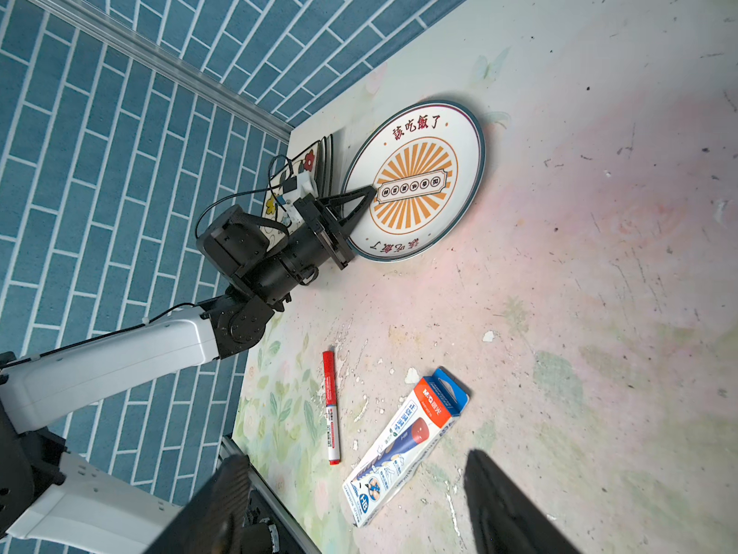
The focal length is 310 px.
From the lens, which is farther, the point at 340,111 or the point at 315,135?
the point at 315,135

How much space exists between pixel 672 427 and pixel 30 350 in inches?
33.07

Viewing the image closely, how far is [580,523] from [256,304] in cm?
34.8

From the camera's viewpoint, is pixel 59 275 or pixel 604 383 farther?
pixel 59 275

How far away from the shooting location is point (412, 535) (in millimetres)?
318

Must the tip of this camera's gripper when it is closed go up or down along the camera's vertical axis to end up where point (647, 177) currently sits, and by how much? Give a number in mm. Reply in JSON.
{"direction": "up", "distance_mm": 124}

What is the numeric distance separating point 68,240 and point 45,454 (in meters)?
0.420

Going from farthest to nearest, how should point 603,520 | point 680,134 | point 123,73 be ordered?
point 123,73 > point 680,134 > point 603,520

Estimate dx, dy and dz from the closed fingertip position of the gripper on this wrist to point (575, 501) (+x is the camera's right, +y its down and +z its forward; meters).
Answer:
(0.159, 0.101, 0.142)

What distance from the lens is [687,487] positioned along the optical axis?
0.198m

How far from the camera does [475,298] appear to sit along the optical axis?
327 millimetres

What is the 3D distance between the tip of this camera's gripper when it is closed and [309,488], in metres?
0.444

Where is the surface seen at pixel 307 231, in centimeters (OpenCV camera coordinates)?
(-7.9, -5.2, 39.3)

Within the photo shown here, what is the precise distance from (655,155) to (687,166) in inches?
0.81

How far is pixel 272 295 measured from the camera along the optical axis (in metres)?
0.391

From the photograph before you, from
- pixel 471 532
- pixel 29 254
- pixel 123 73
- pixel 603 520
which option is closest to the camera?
pixel 603 520

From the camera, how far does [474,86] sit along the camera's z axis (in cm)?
38.7

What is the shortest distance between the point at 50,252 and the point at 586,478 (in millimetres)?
802

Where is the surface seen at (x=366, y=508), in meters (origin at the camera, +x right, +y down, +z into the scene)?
(-0.004, 0.255, 0.356)

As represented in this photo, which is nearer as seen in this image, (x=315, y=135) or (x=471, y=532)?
(x=471, y=532)

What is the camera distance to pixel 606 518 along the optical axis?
0.720 ft

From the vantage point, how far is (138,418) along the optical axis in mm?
606

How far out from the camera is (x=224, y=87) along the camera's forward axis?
0.702m

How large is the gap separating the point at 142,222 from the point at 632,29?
0.765 metres

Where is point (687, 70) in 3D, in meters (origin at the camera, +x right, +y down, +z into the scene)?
(0.230, -0.140, 0.247)

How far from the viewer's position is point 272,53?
598mm

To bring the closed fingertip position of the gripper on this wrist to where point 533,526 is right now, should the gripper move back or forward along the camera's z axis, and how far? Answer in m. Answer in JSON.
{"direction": "back", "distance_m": 0.029}
